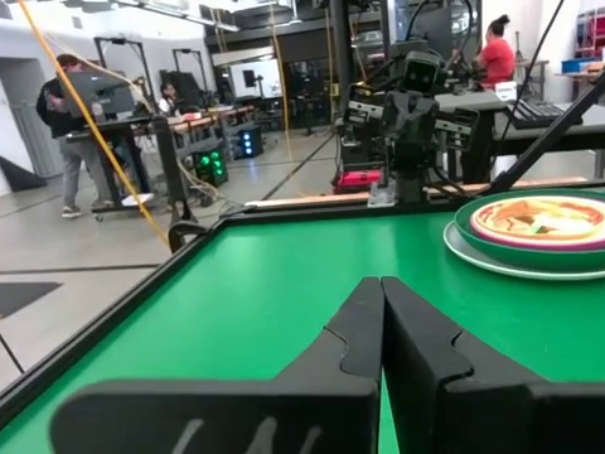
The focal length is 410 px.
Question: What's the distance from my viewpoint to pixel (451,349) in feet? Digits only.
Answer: 0.2

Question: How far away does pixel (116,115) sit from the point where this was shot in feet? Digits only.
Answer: 13.5

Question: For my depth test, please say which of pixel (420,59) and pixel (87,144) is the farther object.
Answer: pixel (87,144)

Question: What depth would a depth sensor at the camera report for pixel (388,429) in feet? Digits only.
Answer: 1.0

